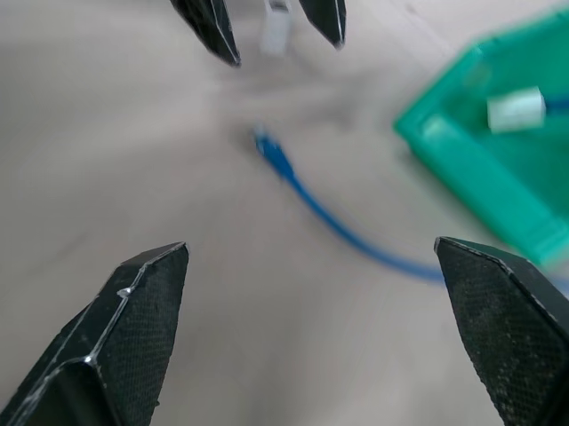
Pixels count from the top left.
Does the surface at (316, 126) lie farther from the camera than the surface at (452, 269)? yes
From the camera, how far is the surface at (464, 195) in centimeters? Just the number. 20.7
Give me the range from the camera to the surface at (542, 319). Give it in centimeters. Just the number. 6.0
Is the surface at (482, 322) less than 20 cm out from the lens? yes
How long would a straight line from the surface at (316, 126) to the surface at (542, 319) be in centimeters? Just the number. 19.4
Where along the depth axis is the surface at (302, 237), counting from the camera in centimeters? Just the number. 18.9
